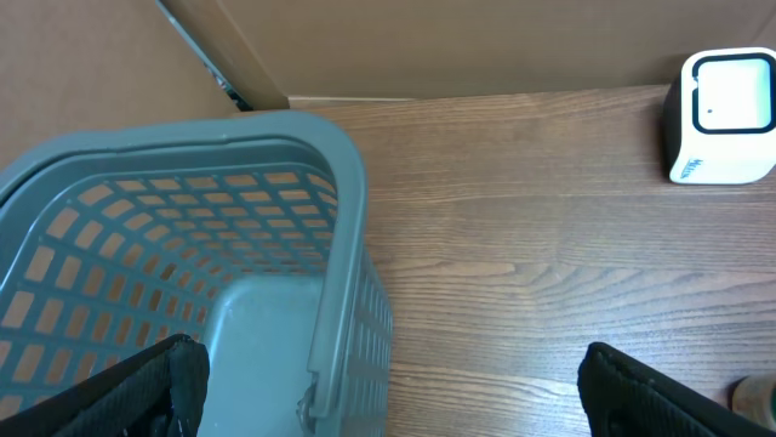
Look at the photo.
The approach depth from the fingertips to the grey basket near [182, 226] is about two hundred sixty-seven millimetres.
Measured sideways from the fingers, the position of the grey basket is two hundred millimetres left.
